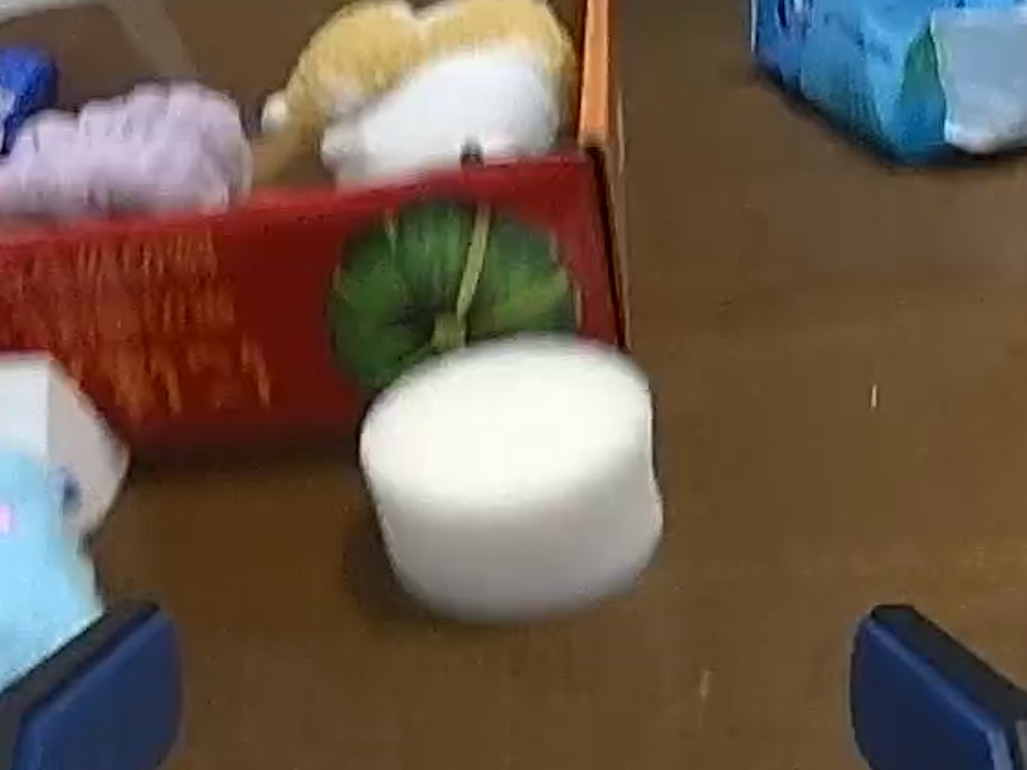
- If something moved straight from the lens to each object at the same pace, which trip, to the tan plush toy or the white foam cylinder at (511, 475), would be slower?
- The tan plush toy.
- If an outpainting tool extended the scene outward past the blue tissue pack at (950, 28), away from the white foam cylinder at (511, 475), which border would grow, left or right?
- Right.
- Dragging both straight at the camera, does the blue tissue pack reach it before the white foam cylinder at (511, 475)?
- No.
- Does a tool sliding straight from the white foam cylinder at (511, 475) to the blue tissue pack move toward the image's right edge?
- Yes.
